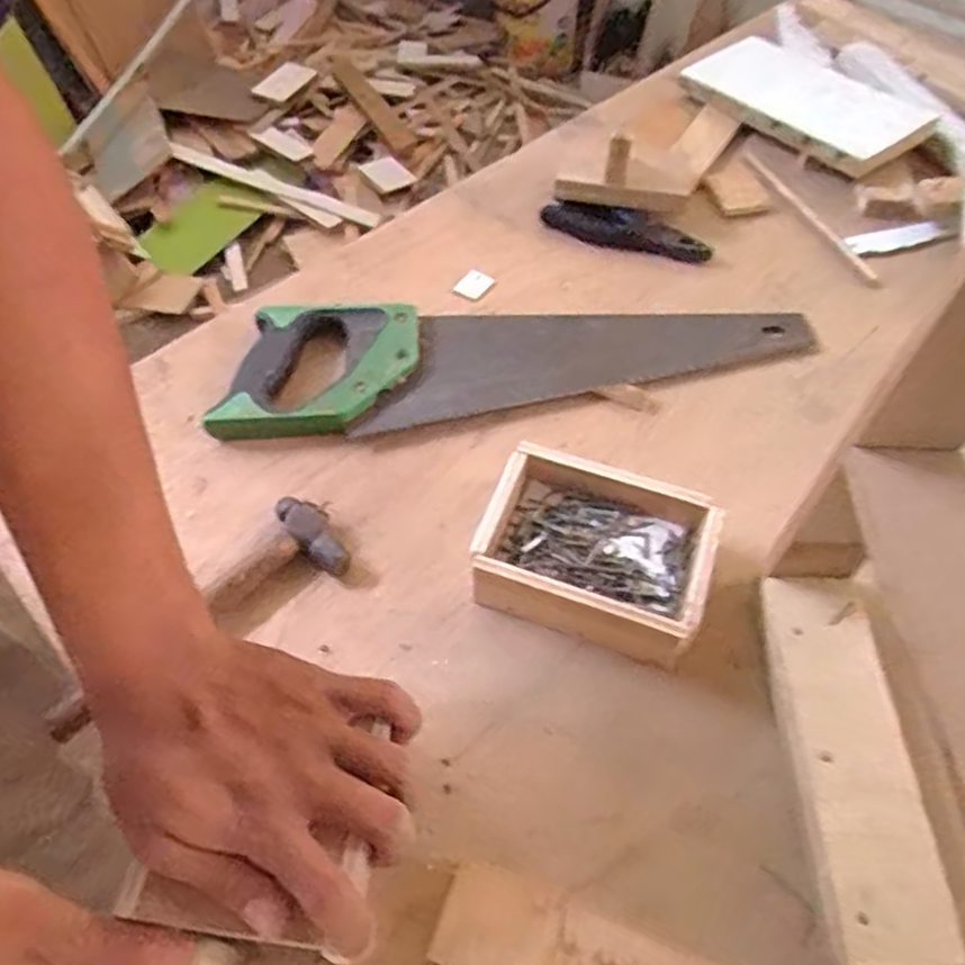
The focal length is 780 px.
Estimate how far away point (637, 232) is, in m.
0.641
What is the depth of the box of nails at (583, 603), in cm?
45.8
